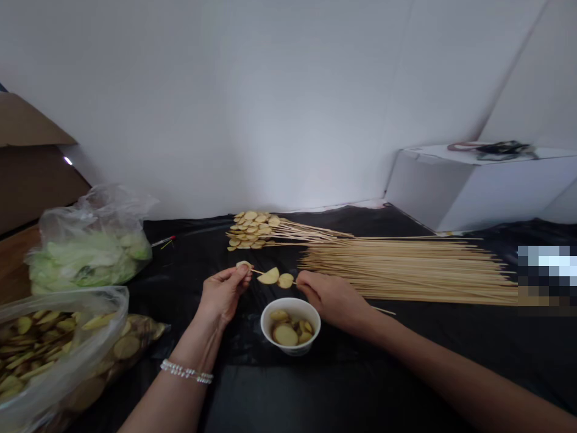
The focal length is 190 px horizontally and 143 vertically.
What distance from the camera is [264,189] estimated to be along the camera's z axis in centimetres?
65.1

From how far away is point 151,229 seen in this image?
0.579m

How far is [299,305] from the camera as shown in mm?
272

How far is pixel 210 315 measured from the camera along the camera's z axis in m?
0.244

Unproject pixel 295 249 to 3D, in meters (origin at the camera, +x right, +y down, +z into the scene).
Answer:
(0.014, 0.109, 0.485)

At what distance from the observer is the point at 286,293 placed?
361 millimetres

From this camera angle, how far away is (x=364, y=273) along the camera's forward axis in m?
0.392

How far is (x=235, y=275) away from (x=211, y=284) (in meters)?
0.043

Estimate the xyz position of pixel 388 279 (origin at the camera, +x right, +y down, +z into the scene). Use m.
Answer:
(0.180, 0.152, 0.380)

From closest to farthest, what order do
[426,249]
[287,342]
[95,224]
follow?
[287,342], [95,224], [426,249]

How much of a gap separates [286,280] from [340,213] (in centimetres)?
40.7

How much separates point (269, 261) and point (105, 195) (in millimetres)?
412

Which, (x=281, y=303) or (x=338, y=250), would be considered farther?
(x=338, y=250)

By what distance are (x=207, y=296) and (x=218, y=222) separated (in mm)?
411

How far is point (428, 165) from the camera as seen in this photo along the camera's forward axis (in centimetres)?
51.7

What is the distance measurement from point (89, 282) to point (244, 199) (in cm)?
47.7

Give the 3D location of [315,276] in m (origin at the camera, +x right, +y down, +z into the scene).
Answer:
(0.038, 0.114, 0.283)

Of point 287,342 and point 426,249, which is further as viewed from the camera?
point 426,249

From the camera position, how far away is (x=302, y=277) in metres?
0.294

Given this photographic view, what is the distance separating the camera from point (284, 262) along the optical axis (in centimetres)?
43.8

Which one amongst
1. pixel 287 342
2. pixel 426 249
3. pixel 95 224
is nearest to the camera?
pixel 287 342

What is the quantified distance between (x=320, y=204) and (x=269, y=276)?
0.465 m

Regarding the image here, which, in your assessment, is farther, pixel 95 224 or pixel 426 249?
pixel 426 249
